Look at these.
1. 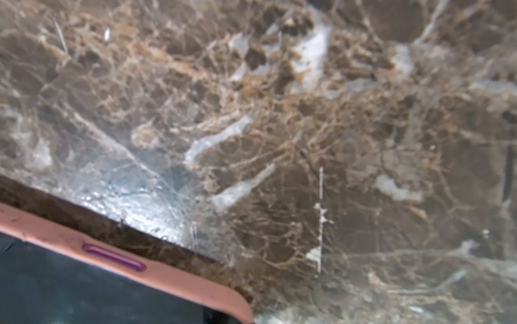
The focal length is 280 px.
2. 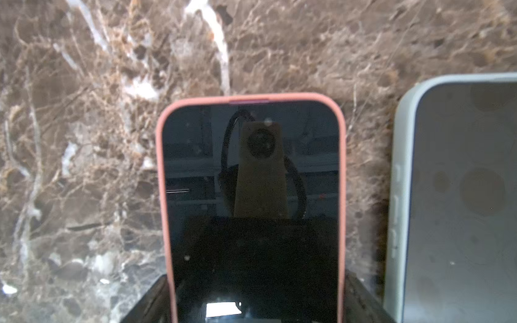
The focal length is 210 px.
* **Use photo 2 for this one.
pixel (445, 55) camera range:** 9cm.
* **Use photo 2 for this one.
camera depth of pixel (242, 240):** 9cm.
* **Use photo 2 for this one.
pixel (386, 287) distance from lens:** 9cm.
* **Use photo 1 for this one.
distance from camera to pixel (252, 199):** 9cm.
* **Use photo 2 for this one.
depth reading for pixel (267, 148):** 9cm.
